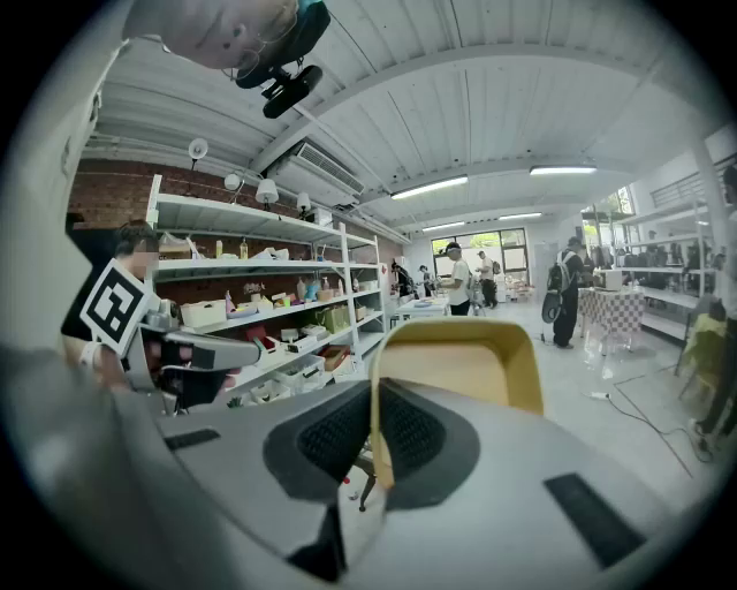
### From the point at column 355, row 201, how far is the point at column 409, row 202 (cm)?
149 cm

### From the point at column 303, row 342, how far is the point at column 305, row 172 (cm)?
189 cm

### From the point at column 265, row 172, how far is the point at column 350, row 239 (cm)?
148 cm

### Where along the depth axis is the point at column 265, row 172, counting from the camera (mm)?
1744 mm

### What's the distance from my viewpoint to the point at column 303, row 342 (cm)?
146 cm

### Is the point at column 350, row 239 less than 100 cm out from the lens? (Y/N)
N

